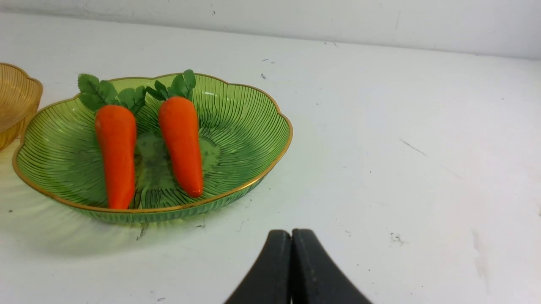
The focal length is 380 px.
Let me know the depth of pixel (137,256). (Unit: cm) No need to be exact.
29 cm
Pixel (137,256) from pixel (225,224), distance? (Unit: cm) No need to be exact.
7 cm
If you measured from the camera, would pixel (389,23) or pixel (81,120) be closer?
Pixel (81,120)
What's the camera's distance to pixel (224,207)? (Unit: cm) No need to be exact.
34 cm
What distance is pixel (140,30) from the camera at? (Unit: cm) No need to be exact.
72 cm
Estimate the camera's range to pixel (225,224). (Unit: cm) No need to be exact.
32 cm
How far does pixel (520,234) lie from the point of view of this shot? (Unit: cm) No need to be exact.
33 cm
If you measured straight from pixel (140,30) to pixel (520,234) with a ruler, what would you get? (Unit: cm) No need to be exact.
68 cm
